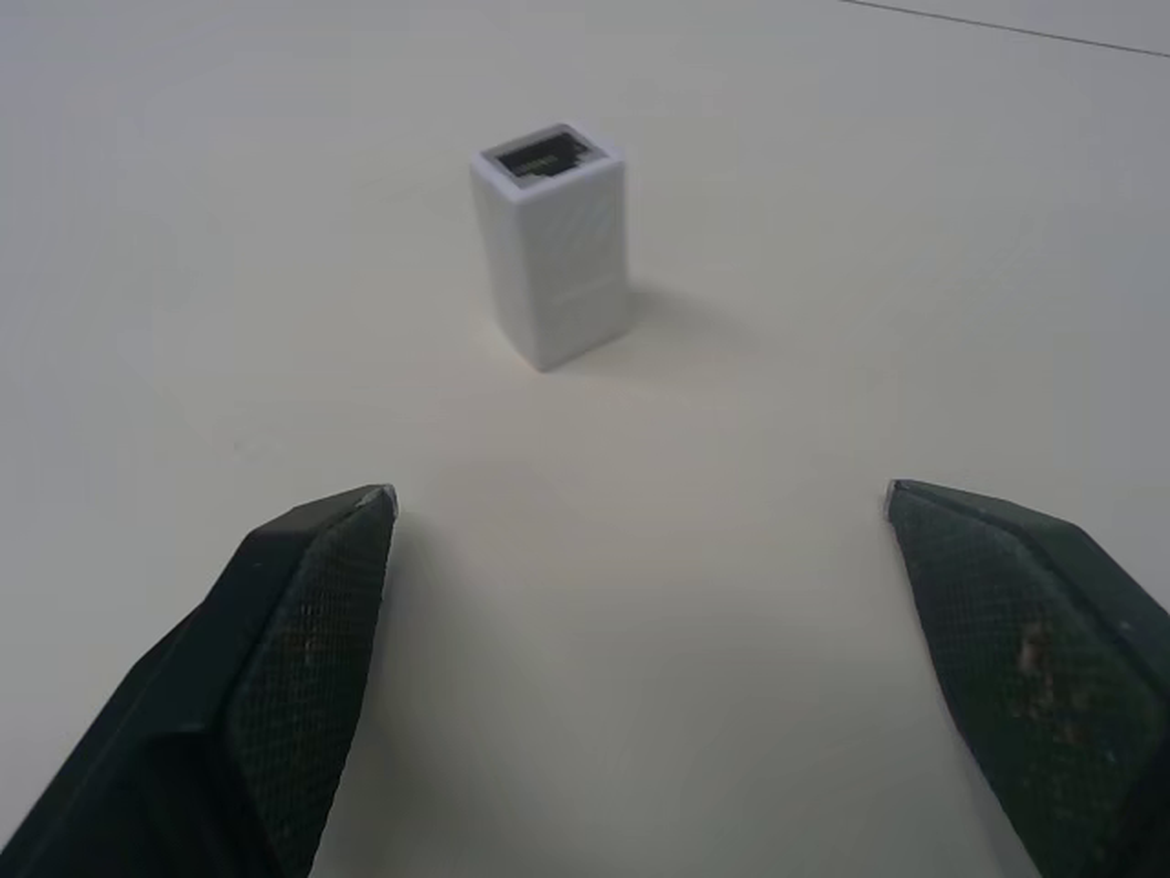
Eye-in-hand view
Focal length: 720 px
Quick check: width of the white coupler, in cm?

2.4 cm

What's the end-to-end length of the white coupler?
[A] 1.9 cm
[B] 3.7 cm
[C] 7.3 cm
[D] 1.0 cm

[B]

